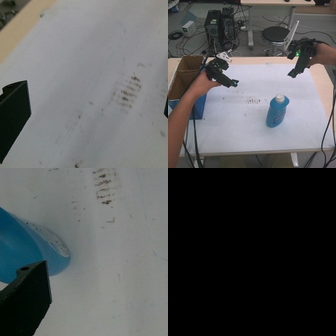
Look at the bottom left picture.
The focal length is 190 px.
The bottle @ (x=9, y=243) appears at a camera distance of 16.6 cm.
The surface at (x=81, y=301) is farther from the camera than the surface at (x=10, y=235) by 16.0 cm.
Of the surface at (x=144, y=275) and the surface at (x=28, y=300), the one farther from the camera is the surface at (x=144, y=275).
